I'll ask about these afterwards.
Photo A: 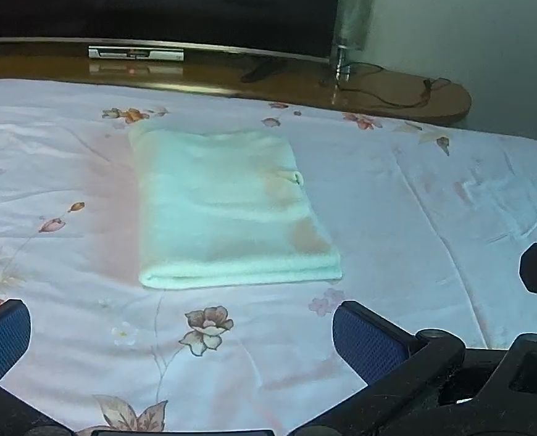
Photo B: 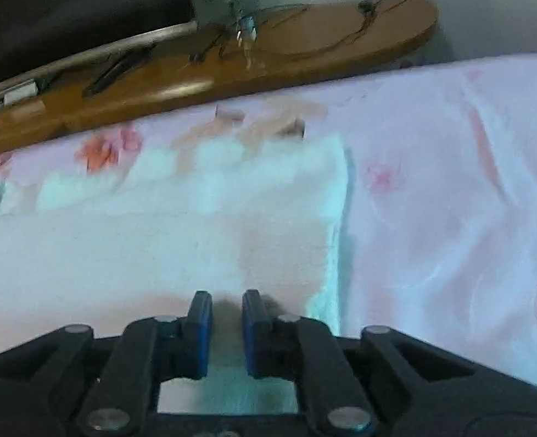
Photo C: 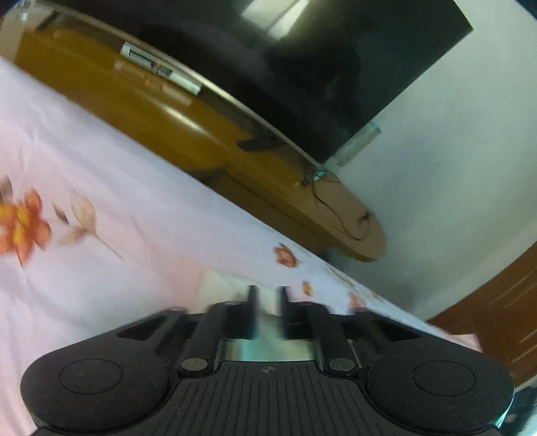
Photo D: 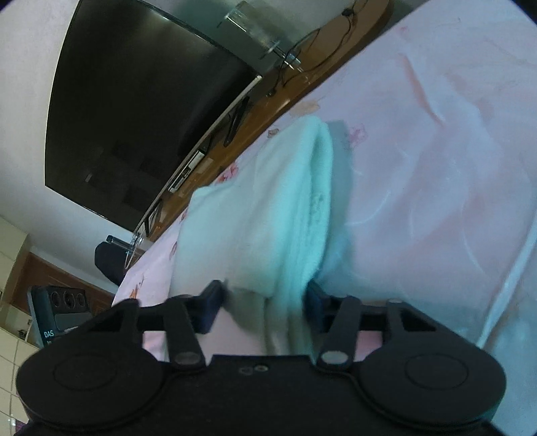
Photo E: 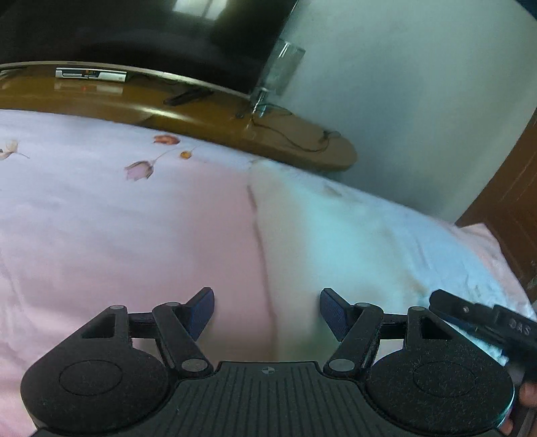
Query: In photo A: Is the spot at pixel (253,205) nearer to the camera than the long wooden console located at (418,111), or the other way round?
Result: spot at pixel (253,205)
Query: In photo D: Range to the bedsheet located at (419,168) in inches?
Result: 5
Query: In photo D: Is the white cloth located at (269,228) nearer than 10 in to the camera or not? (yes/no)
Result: Yes.
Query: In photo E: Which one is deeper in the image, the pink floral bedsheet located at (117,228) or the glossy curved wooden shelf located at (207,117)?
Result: glossy curved wooden shelf
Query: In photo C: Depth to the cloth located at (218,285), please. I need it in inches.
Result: 7
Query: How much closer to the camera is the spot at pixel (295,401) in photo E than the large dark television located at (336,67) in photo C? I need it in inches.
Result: 18
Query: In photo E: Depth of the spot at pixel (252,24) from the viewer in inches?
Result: 20
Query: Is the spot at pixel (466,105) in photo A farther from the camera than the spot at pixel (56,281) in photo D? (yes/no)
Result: No.
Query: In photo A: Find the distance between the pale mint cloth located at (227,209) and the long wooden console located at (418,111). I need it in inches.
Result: 35
